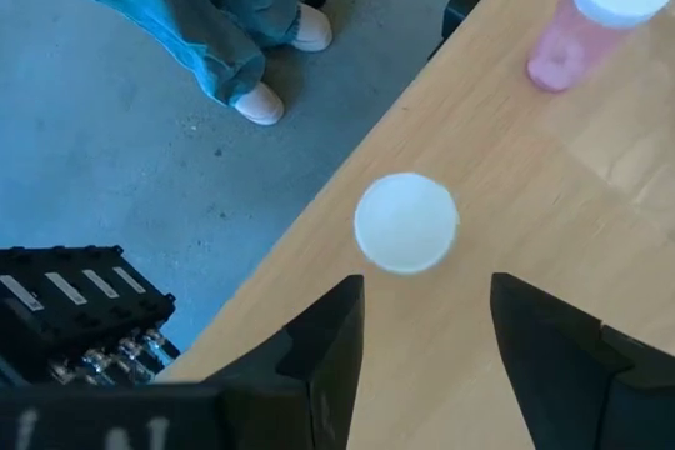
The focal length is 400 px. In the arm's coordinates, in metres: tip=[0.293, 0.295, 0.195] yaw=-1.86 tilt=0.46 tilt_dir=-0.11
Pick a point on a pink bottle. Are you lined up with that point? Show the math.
Pink bottle: pixel (590, 25)
Going straight down, the gripper lands at: (431, 278)
Gap right in the image ~ 0.044 m
Gap up in the image ~ 0.070 m
Image right, in the arm's axes = (cos(yaw), sin(yaw)) = (cos(-1.86), sin(-1.86)) = (-0.285, -0.958)
Image up, in the arm's axes = (-sin(yaw), cos(yaw)) = (0.958, -0.285)
Move = gap right * image right + gap up * image up = 0.044 * (-0.285, -0.958) + 0.070 * (0.958, -0.285) = (0.055, -0.062) m
New position = tip + move = (0.293, 0.295) + (0.055, -0.062) = (0.348, 0.233) m
Distance to move = sqrt(0.055**2 + (-0.062)**2) = 0.083 m
Lined up (within 0.02 m)? 0.083 >= 0.02, so no
